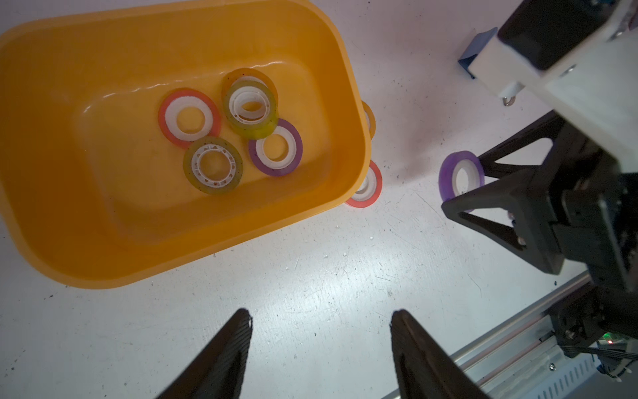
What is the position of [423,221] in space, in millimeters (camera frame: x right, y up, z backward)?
(128, -28, -274)

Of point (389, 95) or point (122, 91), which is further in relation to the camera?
point (389, 95)

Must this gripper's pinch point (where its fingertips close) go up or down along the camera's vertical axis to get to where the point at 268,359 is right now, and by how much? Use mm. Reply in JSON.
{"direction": "down", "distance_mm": 105}

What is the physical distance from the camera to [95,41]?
6.26 inches

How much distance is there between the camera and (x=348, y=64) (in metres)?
0.185

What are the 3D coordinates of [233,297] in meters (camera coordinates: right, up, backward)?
(-0.085, -0.093, -0.220)

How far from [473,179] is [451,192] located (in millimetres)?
26

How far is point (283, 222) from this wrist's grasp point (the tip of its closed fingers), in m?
0.088

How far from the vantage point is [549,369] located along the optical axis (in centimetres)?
31.4

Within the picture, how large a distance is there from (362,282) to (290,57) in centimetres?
24.1

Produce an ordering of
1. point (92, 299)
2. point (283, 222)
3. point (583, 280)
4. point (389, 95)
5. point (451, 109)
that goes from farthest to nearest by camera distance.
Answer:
point (583, 280)
point (451, 109)
point (389, 95)
point (92, 299)
point (283, 222)

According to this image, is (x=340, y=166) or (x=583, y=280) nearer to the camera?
(x=340, y=166)

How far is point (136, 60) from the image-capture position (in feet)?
0.606

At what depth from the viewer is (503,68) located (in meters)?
0.125

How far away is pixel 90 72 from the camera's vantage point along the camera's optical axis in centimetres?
17.9

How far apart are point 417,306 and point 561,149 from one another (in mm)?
203

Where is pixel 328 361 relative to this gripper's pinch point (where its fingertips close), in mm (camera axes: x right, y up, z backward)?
(10, -117, -146)

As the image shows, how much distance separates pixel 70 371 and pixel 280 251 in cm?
19.6

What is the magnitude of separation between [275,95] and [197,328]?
0.746 ft

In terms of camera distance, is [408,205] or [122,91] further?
[408,205]

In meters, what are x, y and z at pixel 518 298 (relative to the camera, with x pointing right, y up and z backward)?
(0.275, -0.132, -0.307)

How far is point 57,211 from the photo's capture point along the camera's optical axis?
16.1cm

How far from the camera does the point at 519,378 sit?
302 millimetres

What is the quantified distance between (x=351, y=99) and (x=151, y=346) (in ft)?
0.899

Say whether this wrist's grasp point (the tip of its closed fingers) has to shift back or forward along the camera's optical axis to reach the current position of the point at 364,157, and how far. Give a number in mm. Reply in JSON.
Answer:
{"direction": "forward", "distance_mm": 91}

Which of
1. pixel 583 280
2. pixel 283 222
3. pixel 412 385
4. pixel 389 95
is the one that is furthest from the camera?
pixel 583 280

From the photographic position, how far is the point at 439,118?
0.928ft
